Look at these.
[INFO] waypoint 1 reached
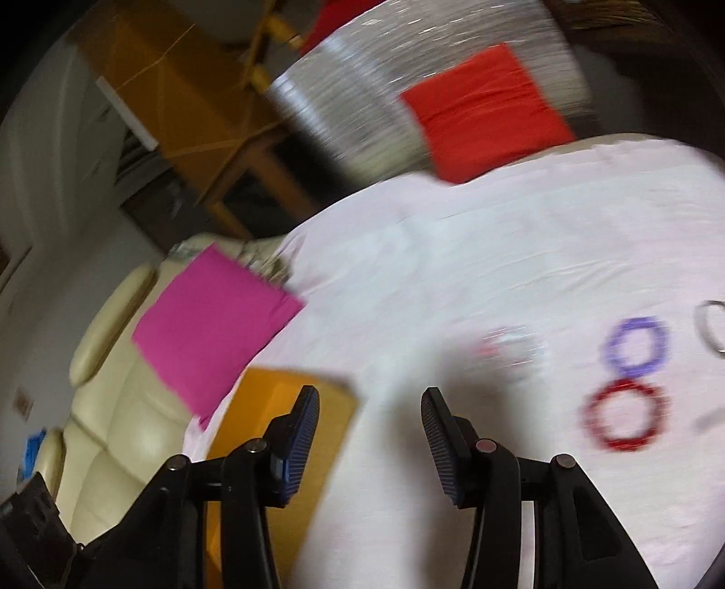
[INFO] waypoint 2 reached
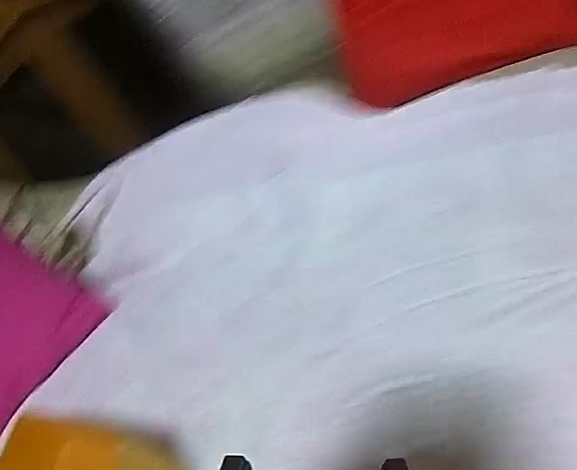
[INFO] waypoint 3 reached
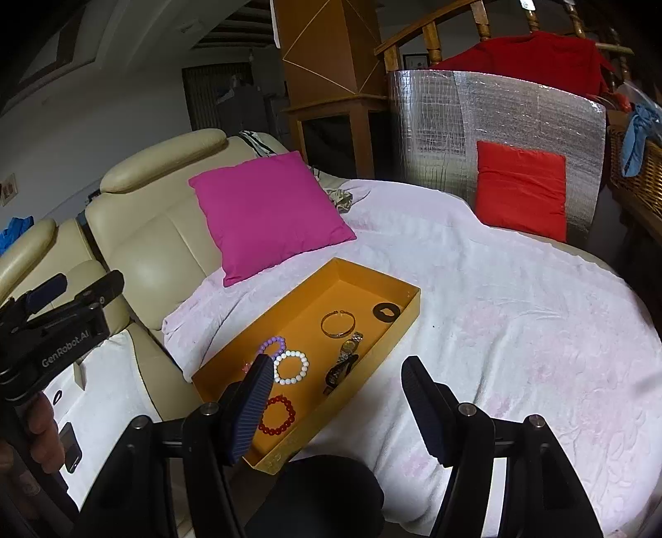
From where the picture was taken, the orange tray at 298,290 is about 47.7 cm away.
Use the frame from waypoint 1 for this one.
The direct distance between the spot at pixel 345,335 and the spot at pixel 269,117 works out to 98.0 cm.
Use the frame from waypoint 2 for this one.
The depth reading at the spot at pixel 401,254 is 41.3 cm.
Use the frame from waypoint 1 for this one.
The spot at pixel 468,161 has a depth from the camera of 59.6 cm.
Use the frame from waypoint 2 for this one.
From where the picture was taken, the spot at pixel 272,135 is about 67.6 cm away.
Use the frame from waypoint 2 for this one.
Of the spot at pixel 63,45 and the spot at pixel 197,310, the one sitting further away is the spot at pixel 63,45.
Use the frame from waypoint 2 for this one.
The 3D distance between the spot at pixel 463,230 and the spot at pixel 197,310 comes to 28.0 cm.
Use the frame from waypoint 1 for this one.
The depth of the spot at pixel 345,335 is 40.7 cm.
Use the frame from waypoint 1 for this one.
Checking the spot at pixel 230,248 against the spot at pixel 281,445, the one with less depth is the spot at pixel 281,445.
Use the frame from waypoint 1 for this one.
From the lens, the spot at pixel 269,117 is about 83.5 cm away.
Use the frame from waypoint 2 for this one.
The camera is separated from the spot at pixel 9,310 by 63.4 cm.
